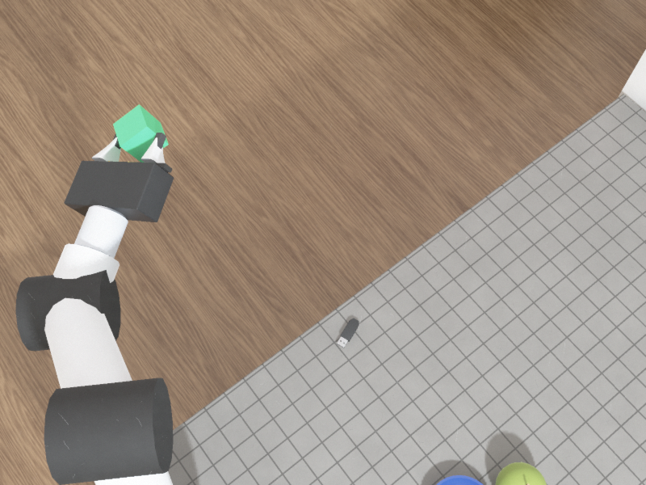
[request] How far back is point [293, 289] relative to the cube at [137, 132], as seen by the camera? Report lengths in m.
[reply] Roughly 1.01 m farther from the camera.
[request] Would you say point [637, 326] sits under 1.6 m away from the camera? (yes/no)
[reply] yes
[request] Which is further off, point [319, 145] or the plug at [348, 332]?
[reply] Point [319, 145].
